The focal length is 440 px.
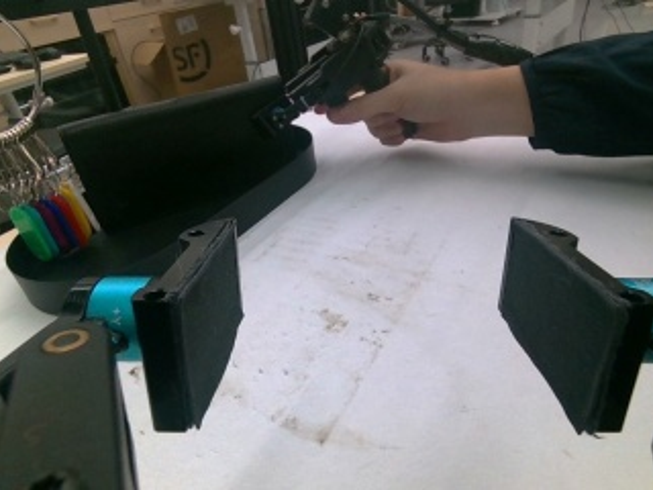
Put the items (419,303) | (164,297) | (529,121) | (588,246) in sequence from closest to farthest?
(164,297) < (419,303) < (588,246) < (529,121)

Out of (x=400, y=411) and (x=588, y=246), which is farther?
(x=588, y=246)

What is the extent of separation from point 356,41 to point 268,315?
0.240 metres

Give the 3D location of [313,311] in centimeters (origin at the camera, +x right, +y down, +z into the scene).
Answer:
(-0.8, 4.1, 27.5)

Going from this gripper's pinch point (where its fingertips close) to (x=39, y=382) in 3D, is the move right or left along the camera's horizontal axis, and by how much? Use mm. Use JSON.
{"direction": "left", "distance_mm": 50}

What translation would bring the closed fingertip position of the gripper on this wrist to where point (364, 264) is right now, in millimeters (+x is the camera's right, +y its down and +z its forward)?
(15, 6, 194)

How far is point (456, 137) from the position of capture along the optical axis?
0.414m

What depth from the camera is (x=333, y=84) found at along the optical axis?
1.241 feet

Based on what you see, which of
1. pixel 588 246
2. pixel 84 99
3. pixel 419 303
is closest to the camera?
pixel 419 303

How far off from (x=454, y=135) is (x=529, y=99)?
7.2 cm

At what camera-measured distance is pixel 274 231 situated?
360 millimetres

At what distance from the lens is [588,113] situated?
34.8 cm

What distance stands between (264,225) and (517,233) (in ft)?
0.924

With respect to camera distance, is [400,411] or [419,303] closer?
[400,411]

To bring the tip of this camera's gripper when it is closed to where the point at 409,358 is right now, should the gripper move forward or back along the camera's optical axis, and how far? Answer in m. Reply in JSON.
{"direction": "forward", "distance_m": 0.121}

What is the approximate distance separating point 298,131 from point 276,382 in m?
0.305

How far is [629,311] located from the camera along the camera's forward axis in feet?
0.226

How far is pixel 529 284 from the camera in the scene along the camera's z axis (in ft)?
0.321

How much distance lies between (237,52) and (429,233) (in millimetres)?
2530

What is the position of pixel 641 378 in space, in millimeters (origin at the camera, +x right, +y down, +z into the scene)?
(149, 63, 205)

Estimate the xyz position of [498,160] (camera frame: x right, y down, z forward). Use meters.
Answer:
(0.162, -0.080, 0.413)

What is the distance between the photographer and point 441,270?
0.291 meters

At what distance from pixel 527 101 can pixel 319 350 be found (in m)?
0.276

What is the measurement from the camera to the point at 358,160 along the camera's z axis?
0.457 meters

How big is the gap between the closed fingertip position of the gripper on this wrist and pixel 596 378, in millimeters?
55

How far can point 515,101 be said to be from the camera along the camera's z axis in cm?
37.1

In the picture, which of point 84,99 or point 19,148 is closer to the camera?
point 19,148
